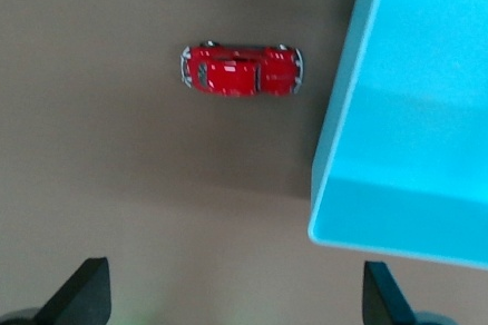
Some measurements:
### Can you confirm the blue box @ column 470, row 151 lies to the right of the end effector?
yes

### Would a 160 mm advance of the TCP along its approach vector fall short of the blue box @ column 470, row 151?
yes

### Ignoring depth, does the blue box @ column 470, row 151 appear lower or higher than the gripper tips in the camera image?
higher

